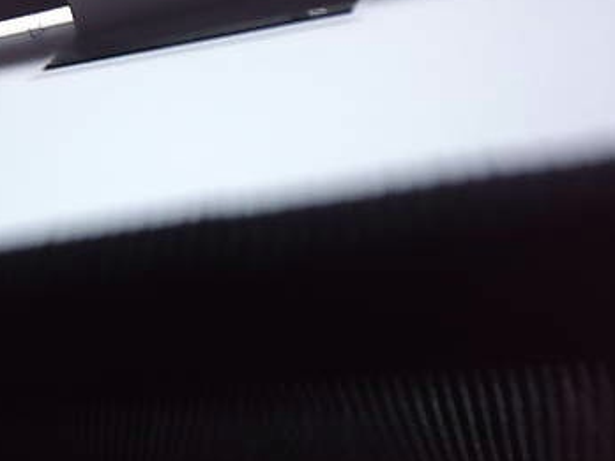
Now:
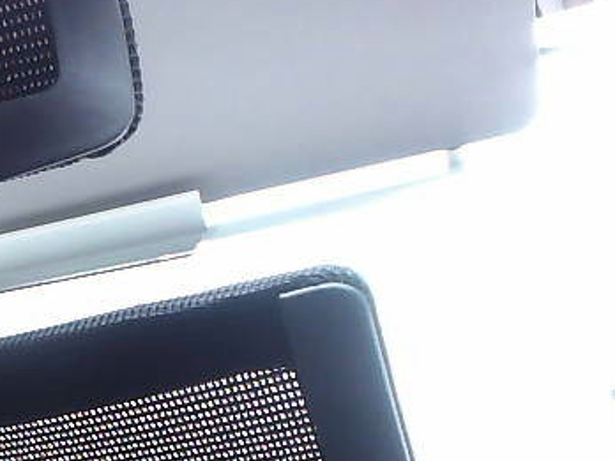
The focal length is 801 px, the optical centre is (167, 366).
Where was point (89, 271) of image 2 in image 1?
[214, 30]
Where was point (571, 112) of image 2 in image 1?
out of view
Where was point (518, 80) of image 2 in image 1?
out of view
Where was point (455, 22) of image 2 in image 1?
out of view
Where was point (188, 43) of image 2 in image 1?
out of view
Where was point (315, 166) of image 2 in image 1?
out of view
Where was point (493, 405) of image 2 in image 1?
out of view
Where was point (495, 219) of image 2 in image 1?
out of view
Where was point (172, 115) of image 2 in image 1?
out of view
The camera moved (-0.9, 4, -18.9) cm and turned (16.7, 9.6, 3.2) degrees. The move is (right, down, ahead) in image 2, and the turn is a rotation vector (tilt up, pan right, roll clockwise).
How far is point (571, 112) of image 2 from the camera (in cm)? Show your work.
Match in image 1: out of view, so can't triangulate
Depth ≈ 106.5 cm
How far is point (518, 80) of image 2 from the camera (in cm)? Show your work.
Match in image 1: out of view, so can't triangulate
Depth ≈ 94.4 cm
